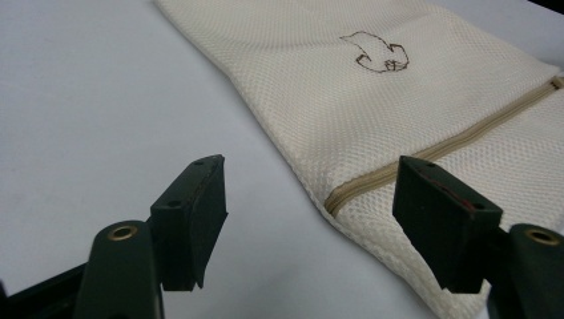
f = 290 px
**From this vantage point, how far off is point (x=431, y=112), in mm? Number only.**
234

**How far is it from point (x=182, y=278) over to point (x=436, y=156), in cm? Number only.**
19.1

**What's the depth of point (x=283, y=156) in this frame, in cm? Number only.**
18.6

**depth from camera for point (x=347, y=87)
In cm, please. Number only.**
23.5

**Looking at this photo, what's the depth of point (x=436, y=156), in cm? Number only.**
20.3

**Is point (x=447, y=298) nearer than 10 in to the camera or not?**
Yep

